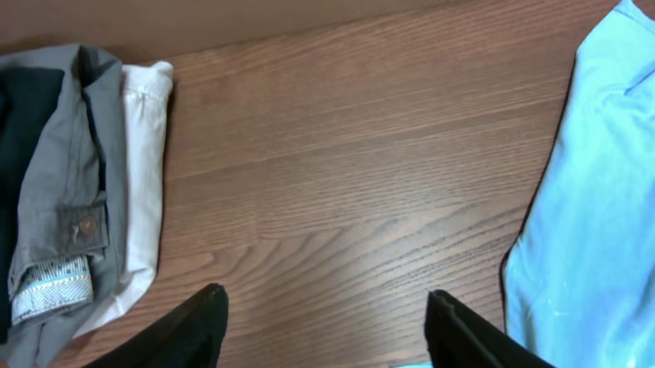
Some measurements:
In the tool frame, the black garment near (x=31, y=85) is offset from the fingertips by 9.2 inches left, 1.1 inches up and 7.7 inches forward.
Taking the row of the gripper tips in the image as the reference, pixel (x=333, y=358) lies below it.
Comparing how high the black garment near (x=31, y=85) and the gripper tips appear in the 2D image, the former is higher.
